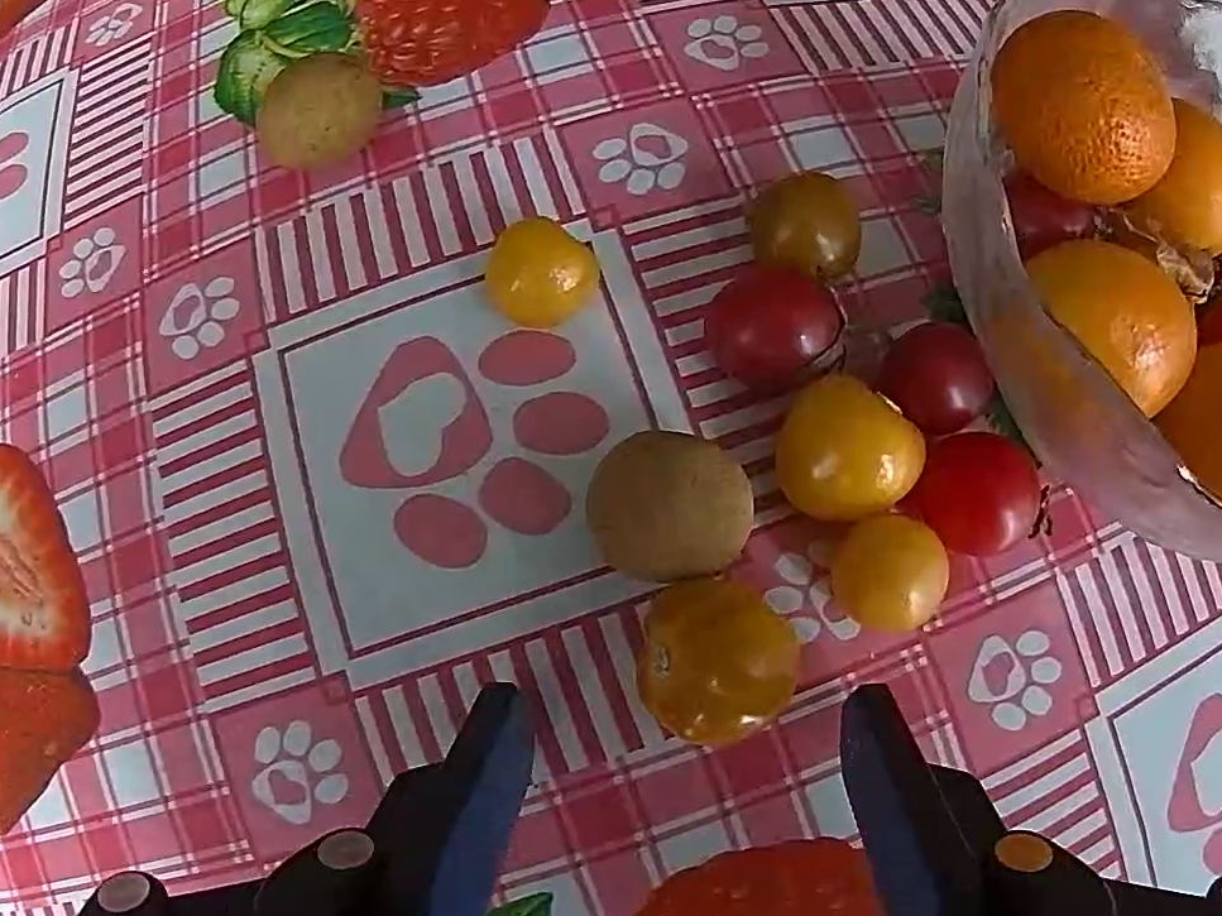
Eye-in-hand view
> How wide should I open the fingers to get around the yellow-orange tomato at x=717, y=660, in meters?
It measures about 0.024 meters.
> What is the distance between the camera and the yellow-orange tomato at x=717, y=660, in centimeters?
Roughly 10.8 centimeters from the viewpoint.
